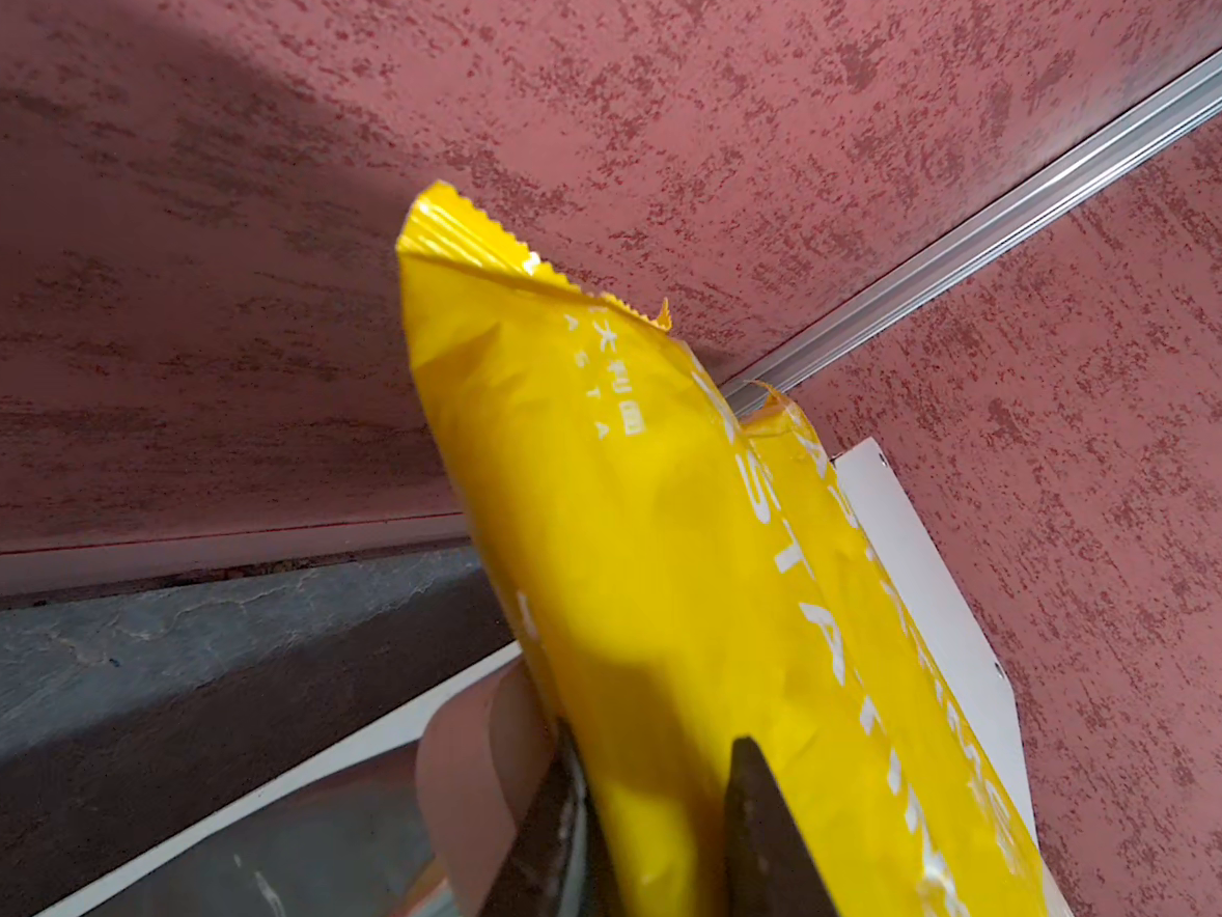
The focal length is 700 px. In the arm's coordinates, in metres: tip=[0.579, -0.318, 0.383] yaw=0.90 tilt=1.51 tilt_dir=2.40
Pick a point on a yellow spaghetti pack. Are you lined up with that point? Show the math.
Yellow spaghetti pack: pixel (627, 605)
Spot straight below the gripper: (651, 788)
Offset right in the picture ≈ -0.019 m
Offset up in the picture ≈ 0.011 m
Picture right, in the arm's axes = (cos(yaw), sin(yaw)) = (cos(0.90), sin(0.90)) = (0.622, 0.783)
Picture up, in the arm's axes = (-sin(yaw), cos(yaw)) = (-0.783, 0.622)
Move = offset right · picture right + offset up · picture up = -0.019 · (0.622, 0.783) + 0.011 · (-0.783, 0.622) = (-0.020, -0.008) m
Target = tip + move = (0.579, -0.318) + (-0.020, -0.008) = (0.559, -0.326) m
Length of the move = √((-0.020)² + (-0.008)²) = 0.022 m
Lined up (within 0.02 m)? 0.022 ≥ 0.02, so no
